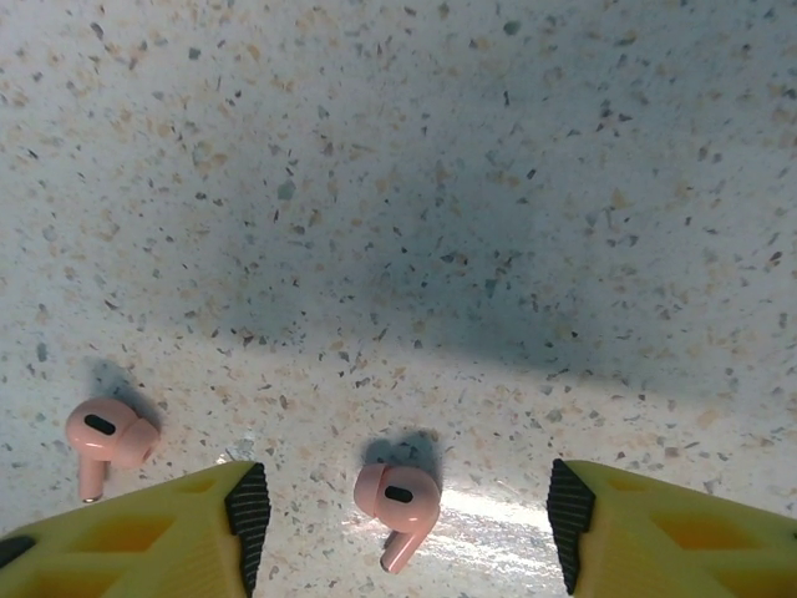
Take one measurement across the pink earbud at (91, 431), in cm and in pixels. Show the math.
Real size ~ 1.8 cm
Endpoints: (74, 410), (120, 466)
Size in pixels = sqrt((120 - 74)**2 + (466 - 410)**2) = 72 px
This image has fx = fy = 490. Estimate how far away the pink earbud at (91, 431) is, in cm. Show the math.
Distance = focal length * real size / size in pixels = 490 * 1.8 / 72 = 12.2 cm
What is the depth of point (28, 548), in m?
0.061
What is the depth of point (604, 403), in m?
0.117
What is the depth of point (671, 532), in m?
0.069
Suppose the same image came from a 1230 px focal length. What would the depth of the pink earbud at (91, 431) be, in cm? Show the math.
Distance = focal length * real size / size in pixels = 1230 * 1.8 / 72 = 30.8 cm
